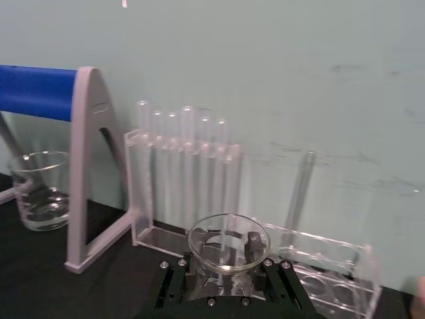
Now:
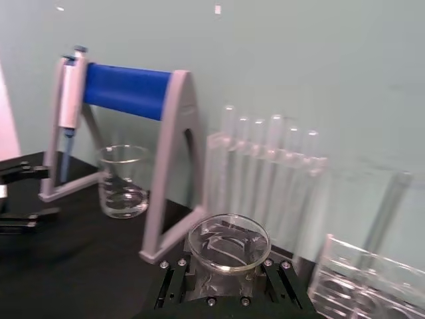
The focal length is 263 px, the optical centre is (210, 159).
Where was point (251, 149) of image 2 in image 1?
[168, 142]
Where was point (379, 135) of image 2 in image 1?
[284, 119]
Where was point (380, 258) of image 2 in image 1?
[298, 234]
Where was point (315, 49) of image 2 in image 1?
[219, 41]
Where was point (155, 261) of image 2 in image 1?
[82, 270]
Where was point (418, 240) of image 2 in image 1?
[326, 211]
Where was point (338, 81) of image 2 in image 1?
[243, 71]
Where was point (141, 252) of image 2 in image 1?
[66, 263]
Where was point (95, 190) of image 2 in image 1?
[14, 205]
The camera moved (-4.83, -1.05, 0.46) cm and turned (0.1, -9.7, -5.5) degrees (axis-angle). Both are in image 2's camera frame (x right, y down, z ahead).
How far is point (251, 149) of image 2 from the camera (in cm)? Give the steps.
Same point in image 1: (168, 142)
Lens distortion: small
Corrected for the turn = (168, 142) rotated by (-0.1, 9.7, 5.5) degrees = (215, 141)
Disparity in x = 215 - 251 = -36 px
Pixels from centre = 215 - 210 = 5 px
Depth = (focal length * move right - pixels from centre * move ahead) / disparity = (263 * (-4.83) - 5 * 0.46) / (-36) = (-1270.29 - 2.3) / (-36) = -1272.59 / (-36) = 35.3 cm
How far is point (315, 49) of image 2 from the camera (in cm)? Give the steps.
Same point in image 1: (219, 41)
Lens distortion: small
Corrected for the turn = (219, 41) rotated by (-0.1, 9.7, 5.5) degrees = (276, 42)
Disparity in x = 276 - 315 = -39 px
Pixels from centre = 276 - 210 = 66 px
Depth = (focal length * move right - pixels from centre * move ahead) / disparity = (263 * (-4.83) - 66 * 0.46) / (-39) = (-1270.29 - 30.36) / (-39) = -1300.65 / (-39) = 33.4 cm
